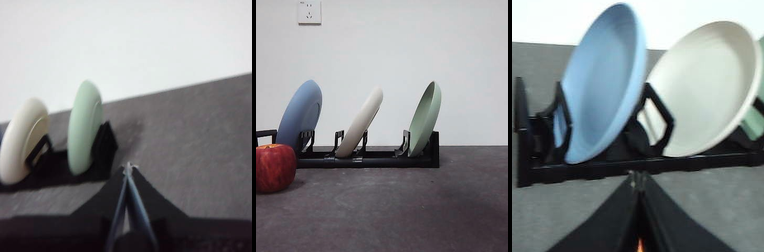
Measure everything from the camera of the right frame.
Give me the depth of the rack located at (534,158).
1. 67 centimetres
2. 20 centimetres
3. 29 centimetres
4. 44 centimetres
4.
Estimate the camera's range to the point at (575,138).
1. 26 centimetres
2. 46 centimetres
2.
Compute the depth of the blue plate located at (605,79) in camera coordinates.
1. 47 centimetres
2. 218 centimetres
3. 102 centimetres
4. 22 centimetres
1.
If I drew a straight line from the rack located at (534,158) to the blue plate located at (605,79), how long would it be?
1. 24 centimetres
2. 13 centimetres
3. 7 centimetres
4. 4 centimetres
2.
Give an estimate of the distance between the white plate located at (711,98) and the point at (690,54).
1. 4 centimetres
2. 2 centimetres
3. 9 centimetres
4. 20 centimetres
3.
I'm trying to tell which is farther from the camera, the point at (514,180) or the point at (748,163).
1. the point at (748,163)
2. the point at (514,180)
1.
how far is the point at (575,138) from the point at (748,163) in real life
1. 49 centimetres
2. 13 centimetres
3. 7 centimetres
4. 25 centimetres
4.
Camera distance of the white plate located at (711,98)?
1. 82 centimetres
2. 50 centimetres
2.
